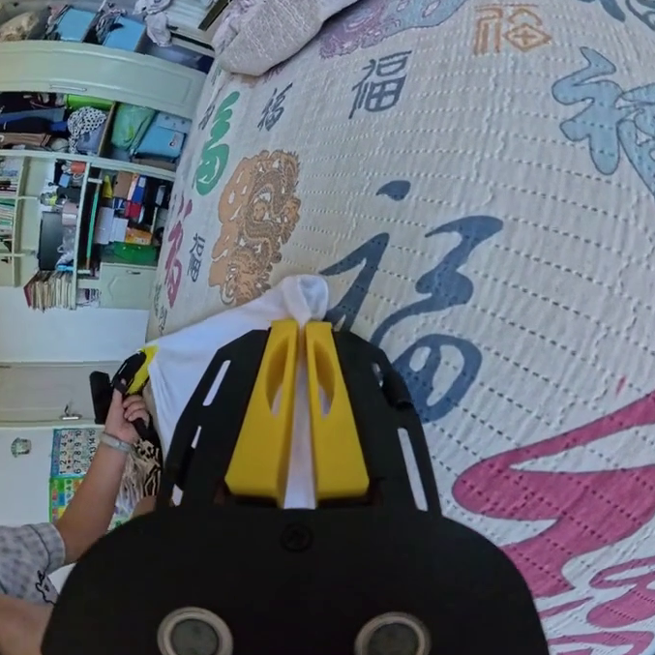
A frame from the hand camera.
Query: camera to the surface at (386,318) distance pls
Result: Depth: 125 millimetres.
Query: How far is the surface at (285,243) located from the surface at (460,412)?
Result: Around 150 millimetres.
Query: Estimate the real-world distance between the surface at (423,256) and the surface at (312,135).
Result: Around 132 millimetres, point to point.
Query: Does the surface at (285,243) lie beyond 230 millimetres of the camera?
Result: no
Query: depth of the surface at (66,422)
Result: Estimated at 1394 millimetres.
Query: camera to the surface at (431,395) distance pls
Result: 107 millimetres.
